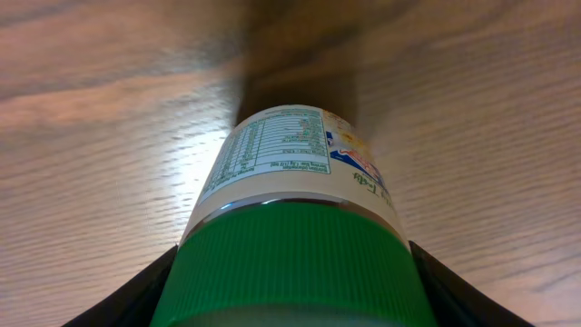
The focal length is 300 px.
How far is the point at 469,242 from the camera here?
0.589 feet

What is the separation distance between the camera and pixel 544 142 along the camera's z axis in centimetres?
15.0

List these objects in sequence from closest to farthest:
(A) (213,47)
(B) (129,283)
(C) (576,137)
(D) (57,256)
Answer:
(B) (129,283)
(A) (213,47)
(C) (576,137)
(D) (57,256)

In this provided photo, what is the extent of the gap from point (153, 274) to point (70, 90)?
0.348 feet

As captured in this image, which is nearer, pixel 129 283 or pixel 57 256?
pixel 129 283

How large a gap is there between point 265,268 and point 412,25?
0.386ft

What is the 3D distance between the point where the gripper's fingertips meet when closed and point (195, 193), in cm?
8.1

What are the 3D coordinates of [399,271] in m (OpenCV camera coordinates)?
(0.024, 0.024, 0.064)

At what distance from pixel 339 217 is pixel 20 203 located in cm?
18.0

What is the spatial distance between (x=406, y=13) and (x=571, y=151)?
11.9cm

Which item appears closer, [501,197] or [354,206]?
[354,206]

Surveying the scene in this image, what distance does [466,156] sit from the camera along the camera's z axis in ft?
0.501

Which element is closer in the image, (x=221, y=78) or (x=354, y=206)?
(x=354, y=206)

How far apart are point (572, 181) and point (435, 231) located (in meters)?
0.077

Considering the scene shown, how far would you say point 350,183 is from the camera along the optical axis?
7.6cm

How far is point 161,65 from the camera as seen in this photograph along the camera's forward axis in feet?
0.418

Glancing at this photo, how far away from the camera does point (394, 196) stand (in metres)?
0.163

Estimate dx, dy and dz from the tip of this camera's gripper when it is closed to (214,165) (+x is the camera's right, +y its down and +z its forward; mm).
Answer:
(-24, -34, 5)

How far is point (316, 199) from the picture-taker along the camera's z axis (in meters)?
0.068

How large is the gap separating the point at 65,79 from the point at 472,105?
187mm

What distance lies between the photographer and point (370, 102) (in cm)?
13.8

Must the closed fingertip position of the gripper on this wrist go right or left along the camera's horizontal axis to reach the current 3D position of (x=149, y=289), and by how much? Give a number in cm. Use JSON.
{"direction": "left", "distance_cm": 3.1}

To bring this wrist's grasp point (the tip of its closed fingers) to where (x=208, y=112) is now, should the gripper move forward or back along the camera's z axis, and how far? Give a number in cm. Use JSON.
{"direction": "forward", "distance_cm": 4.3}

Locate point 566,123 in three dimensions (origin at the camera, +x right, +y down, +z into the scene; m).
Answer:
(0.140, -0.019, 0.146)

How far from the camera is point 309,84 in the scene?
0.133 metres

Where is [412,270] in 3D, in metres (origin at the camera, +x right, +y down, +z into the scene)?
(0.029, 0.025, 0.069)

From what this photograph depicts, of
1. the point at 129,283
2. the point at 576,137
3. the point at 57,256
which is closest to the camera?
the point at 129,283
